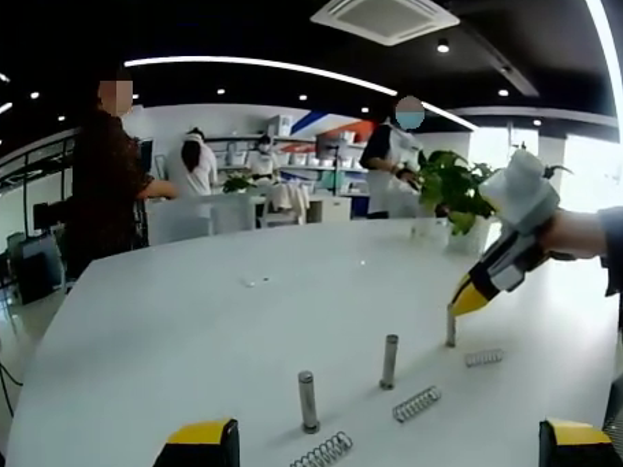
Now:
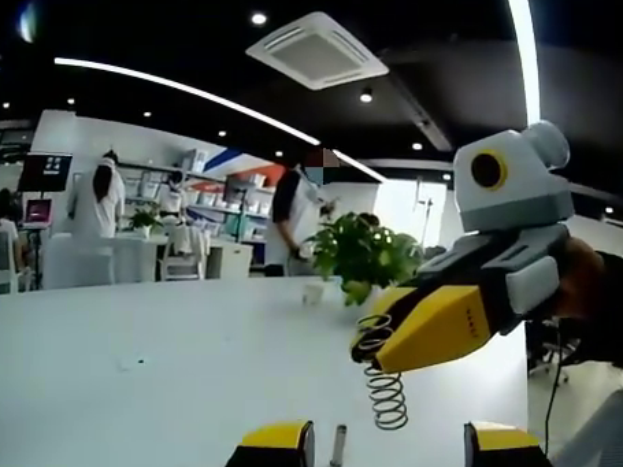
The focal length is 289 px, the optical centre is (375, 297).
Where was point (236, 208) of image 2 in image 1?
[329, 165]
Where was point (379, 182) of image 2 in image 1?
[471, 131]
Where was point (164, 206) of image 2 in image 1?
[256, 169]
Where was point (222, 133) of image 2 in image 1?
[303, 97]
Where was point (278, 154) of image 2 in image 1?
[364, 110]
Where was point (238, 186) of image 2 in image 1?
[330, 143]
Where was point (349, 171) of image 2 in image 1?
[439, 122]
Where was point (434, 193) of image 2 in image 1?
[527, 138]
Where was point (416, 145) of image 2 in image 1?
[503, 92]
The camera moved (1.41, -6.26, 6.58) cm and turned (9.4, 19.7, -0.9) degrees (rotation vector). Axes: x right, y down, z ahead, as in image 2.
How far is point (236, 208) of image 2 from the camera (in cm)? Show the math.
Same point in image 1: (329, 165)
Lens distortion: too large to triangulate
Depth by eye ≈ 322.7 cm
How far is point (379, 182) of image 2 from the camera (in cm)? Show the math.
Same point in image 1: (471, 131)
Lens distortion: too large to triangulate
Depth by eye ≈ 458.9 cm
